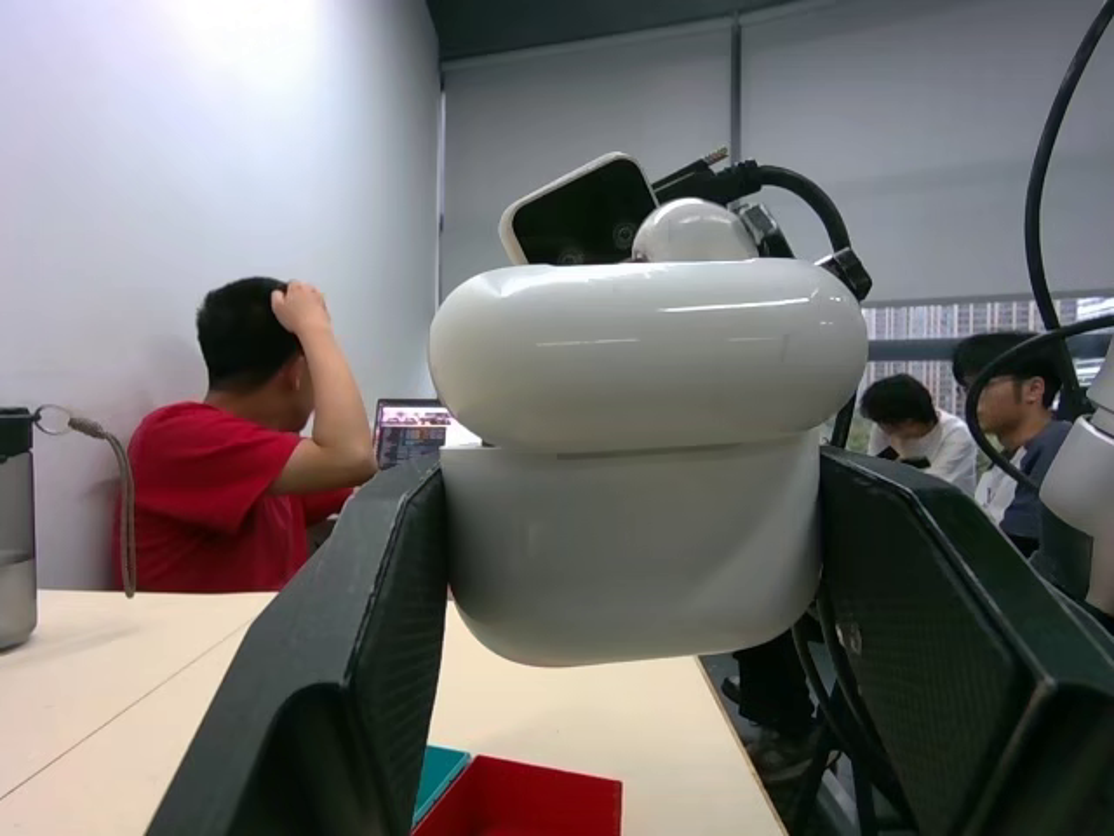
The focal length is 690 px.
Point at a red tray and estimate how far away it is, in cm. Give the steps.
Position in the image: (500, 796)
Edges: (442, 795), (620, 795)
Apparent span = 620 - 442 = 178 px
Physical span ≈ 8.5 cm
Depth = focal length · physical span / apparent span = 690 · 8.5 / 178 = 32.9 cm
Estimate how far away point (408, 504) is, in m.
0.083
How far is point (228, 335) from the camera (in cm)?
107.4
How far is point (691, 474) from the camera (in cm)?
8.9
